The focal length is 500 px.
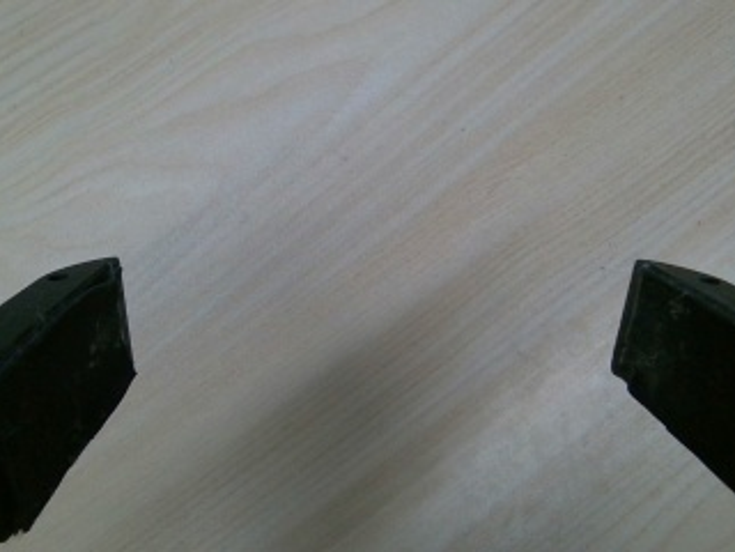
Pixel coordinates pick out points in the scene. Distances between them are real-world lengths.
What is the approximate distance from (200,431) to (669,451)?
0.135 metres

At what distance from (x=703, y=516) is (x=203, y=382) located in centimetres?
14.7

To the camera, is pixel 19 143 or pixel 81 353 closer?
pixel 81 353

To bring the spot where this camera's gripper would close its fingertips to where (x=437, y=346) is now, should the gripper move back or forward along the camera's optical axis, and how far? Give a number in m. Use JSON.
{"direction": "forward", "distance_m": 0.037}

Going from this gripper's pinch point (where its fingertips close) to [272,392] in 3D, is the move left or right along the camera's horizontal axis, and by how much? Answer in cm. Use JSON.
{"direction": "left", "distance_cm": 3.1}

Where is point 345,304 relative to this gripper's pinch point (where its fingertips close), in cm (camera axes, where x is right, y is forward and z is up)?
(-1.0, 3.7, -0.7)

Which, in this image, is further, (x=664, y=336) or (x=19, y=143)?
(x=19, y=143)

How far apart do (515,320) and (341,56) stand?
0.333 ft

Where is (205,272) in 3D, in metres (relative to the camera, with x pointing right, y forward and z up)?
(-0.049, 0.149, 0.001)

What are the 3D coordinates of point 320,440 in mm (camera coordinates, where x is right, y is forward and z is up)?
(-14, 142, -47)

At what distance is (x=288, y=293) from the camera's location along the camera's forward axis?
0.489 feet

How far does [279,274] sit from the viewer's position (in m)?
0.150

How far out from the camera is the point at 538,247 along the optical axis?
0.156m

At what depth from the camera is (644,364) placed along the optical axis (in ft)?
0.295

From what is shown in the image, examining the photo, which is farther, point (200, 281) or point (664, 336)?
point (200, 281)

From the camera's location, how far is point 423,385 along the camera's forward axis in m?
0.147

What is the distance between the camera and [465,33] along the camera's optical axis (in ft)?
0.550

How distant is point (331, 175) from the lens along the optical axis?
0.513ft

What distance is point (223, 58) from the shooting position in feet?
0.530

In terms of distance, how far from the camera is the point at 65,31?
0.526ft

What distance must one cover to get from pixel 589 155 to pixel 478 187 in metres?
0.037

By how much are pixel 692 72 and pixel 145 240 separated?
18.5 cm

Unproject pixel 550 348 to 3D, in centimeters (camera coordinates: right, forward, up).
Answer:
(5.4, 15.0, -2.1)

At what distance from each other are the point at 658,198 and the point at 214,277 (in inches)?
5.50

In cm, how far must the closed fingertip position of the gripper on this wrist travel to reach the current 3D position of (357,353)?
4.1
